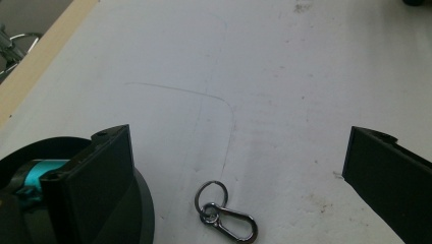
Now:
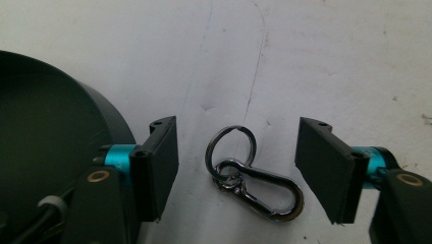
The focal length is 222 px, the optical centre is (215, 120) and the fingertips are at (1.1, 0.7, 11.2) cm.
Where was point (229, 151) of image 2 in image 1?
[211, 198]
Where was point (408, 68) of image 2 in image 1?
[322, 142]
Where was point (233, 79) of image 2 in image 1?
[214, 151]
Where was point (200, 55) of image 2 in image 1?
[193, 136]
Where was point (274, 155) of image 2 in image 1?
[240, 200]
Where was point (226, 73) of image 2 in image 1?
[209, 147]
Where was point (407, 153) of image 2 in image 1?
[325, 197]
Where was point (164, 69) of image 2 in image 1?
[170, 145]
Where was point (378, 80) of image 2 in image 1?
[305, 150]
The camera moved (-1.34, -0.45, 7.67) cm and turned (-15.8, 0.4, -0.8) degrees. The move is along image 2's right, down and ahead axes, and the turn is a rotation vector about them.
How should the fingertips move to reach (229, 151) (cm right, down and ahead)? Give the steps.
In image 1: (211, 198)
Lens distortion: small
With the camera's turn undone = (211, 198) rotated by (15.8, -0.4, 0.8) degrees = (209, 134)
Shift in x = 209 - 229 = -20 px
Pixels from centre = 209 - 215 = -6 px
Depth = (focal length · move right - pixels from centre · move ahead) / shift = (222 · (-1.34) - (-6) · 7.67) / (-20) = (-297.48 - (-46.02)) / (-20) = -251.46 / (-20) = 12.6 cm
Right of the camera = (x - centre x) · depth / focal length = (229 - 215) · 12.6 / 222 = 0.8 cm
Down from the camera = (y - centre y) · depth / focal length = (151 - 120) · 12.6 / 222 = 1.8 cm
Offset = (right, down, depth) - fingertips = (0.8, 1.8, 12.6) - (1.1, 0.7, 11.2) = (-0.3, 1.1, 1.4) cm
Would the fingertips close on that exact spot? maybe
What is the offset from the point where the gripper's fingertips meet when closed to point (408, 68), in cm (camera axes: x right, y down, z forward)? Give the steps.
In image 1: (322, 142)
Lens distortion: small
With the camera's turn undone = (322, 142) rotated by (15.8, -0.4, 0.8) degrees = (321, 82)
Shift in x = 321 - 408 = -87 px
Pixels from centre = 321 - 215 = 106 px
Depth = (focal length · move right - pixels from centre · move ahead) / shift = (222 · (-1.34) - 106 · 7.67) / (-87) = (-297.48 - 813.02) / (-87) = -1110.5 / (-87) = 12.8 cm
Right of the camera ≈ 11.3 cm
Down from the camera ≈ -3.1 cm
Offset = (right, down, depth) - fingertips = (11.3, -3.1, 12.8) - (1.1, 0.7, 11.2) = (10.2, -3.8, 1.6) cm
Would the fingertips close on that exact spot? no
